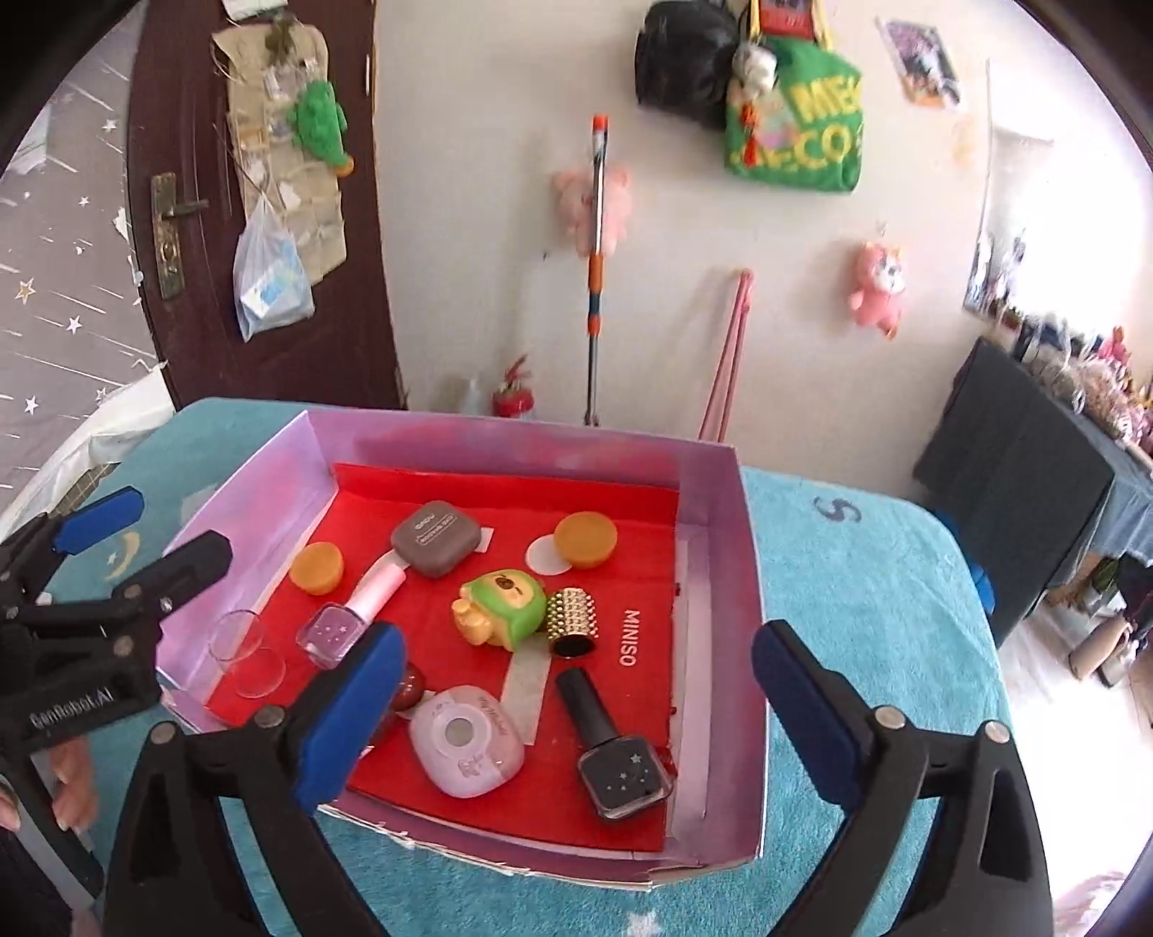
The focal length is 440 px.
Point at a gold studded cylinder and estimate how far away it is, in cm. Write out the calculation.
Pixel: (570, 616)
Opposite edges: (545, 625), (596, 619)
Size in the image = √((596 − 545)² + (625 − 619)²) = 51 px
True size ≈ 2.6 cm
Depth = focal length × true size ÷ size in the image = 440 × 2.6 ÷ 51 = 22.4 cm
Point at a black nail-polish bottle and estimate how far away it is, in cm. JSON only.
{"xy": [622, 773], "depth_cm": 15.5}
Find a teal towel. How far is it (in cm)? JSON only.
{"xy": [870, 580], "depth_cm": 25.4}
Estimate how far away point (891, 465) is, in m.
1.194
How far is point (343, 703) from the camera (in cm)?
7.4
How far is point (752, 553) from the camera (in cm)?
18.6
